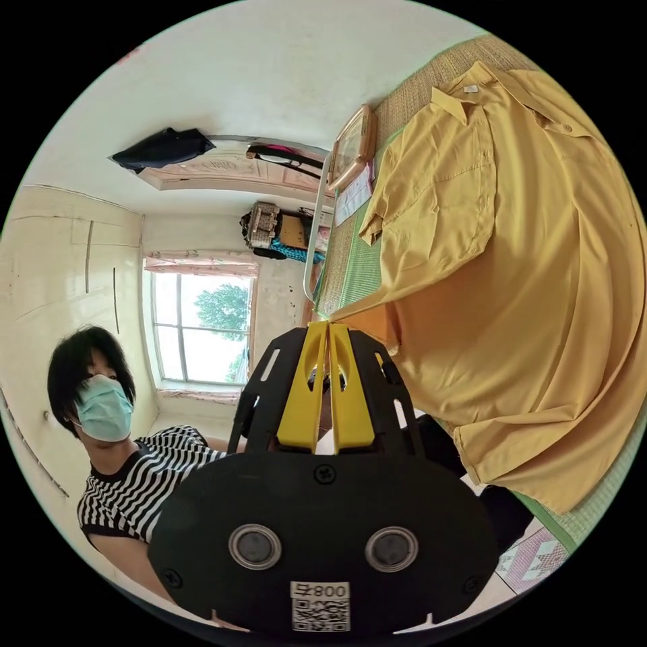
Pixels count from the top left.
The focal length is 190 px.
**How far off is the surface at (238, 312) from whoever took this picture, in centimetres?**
~364.7 centimetres

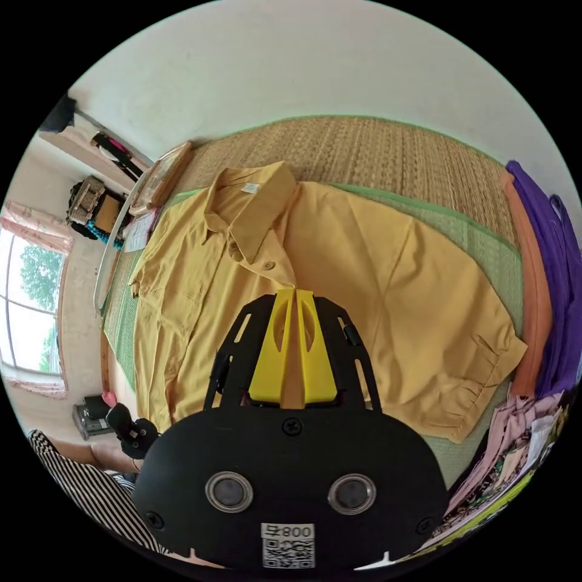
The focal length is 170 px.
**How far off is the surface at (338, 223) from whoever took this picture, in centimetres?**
~28.3 centimetres

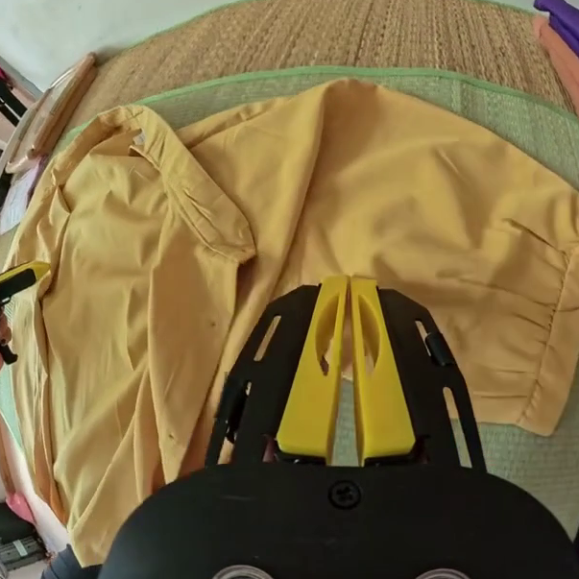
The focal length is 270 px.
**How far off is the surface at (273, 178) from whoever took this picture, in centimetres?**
~27.1 centimetres

